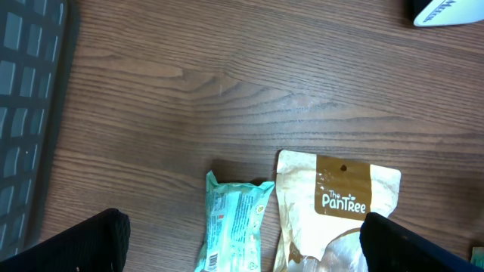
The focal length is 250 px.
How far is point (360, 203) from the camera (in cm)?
27.5
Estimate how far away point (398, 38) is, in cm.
28.9
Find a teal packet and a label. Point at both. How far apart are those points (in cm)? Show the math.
Teal packet: at (236, 200), depth ≈ 26.7 cm
Label: at (343, 178), depth ≈ 28.0 cm
Gap in the image plane ≈ 12.4 cm
Depth gap = 28.0 - 26.7 = 1.3 cm
Distance = sqrt(gap in the image plane^2 + depth gap^2) = sqrt(12.4^2 + 1.3^2) = 12.5 cm
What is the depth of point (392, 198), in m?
0.294
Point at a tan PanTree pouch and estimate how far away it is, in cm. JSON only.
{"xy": [331, 189], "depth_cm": 27.4}
